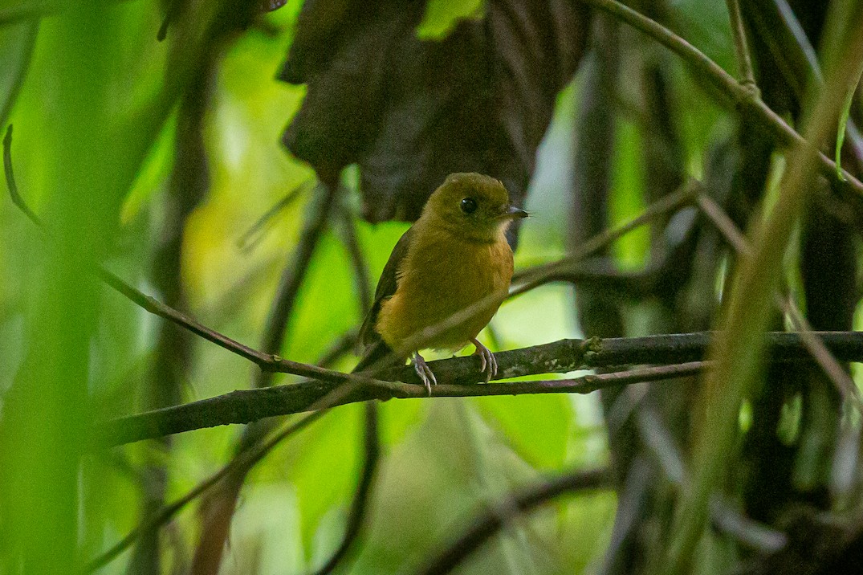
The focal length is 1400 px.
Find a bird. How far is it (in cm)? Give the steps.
Pixel: (444, 275)
Opposite edges: (369, 369), (496, 180)
Span in the image = sqrt((496 - 369)^2 + (369 - 180)^2) = 228 px
Real span: about 9.5 cm
Depth = focal length * real span / span in the image = 1400 * 9.5 / 228 = 58.3 cm
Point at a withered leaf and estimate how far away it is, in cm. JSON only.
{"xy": [429, 79], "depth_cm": 50.8}
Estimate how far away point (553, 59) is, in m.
0.527
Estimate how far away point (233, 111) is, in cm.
65.7
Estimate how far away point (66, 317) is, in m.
0.269
